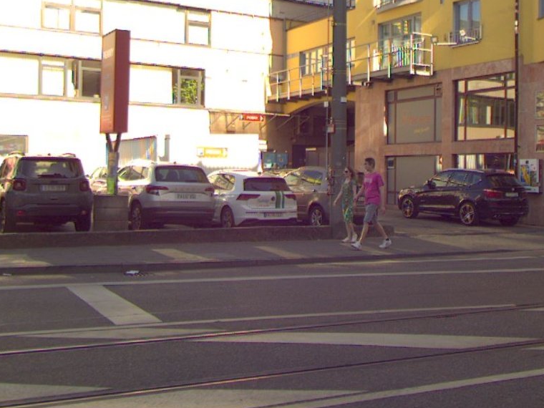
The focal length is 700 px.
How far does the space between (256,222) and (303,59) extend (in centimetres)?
2163

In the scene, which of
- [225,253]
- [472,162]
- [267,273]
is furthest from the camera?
[472,162]

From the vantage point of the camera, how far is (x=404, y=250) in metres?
14.9

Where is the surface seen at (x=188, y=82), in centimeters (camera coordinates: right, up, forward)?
(-430, 600, 3578)

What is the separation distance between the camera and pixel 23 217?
554 inches

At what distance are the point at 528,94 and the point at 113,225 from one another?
48.2 feet

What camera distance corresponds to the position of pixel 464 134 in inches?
1039

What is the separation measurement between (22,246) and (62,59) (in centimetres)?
2073

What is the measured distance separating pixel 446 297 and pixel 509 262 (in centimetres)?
469

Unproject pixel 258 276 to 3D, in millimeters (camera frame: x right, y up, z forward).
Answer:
(-209, -1061, 10859)

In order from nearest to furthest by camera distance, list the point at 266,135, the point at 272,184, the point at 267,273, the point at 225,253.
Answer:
1. the point at 267,273
2. the point at 225,253
3. the point at 272,184
4. the point at 266,135

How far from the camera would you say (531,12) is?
2244 centimetres

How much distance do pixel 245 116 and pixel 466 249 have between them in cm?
2051

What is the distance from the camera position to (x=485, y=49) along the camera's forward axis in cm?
2415

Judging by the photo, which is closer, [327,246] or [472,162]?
[327,246]

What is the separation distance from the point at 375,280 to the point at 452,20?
1760cm

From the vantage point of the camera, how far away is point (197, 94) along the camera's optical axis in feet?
117

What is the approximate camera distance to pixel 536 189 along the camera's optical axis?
74.2 feet

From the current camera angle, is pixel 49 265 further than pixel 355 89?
No

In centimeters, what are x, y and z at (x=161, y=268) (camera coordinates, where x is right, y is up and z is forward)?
(-190, -106, 1209)

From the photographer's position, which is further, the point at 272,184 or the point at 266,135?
the point at 266,135

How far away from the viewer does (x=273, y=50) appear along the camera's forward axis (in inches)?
1479

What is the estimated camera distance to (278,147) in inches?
1496
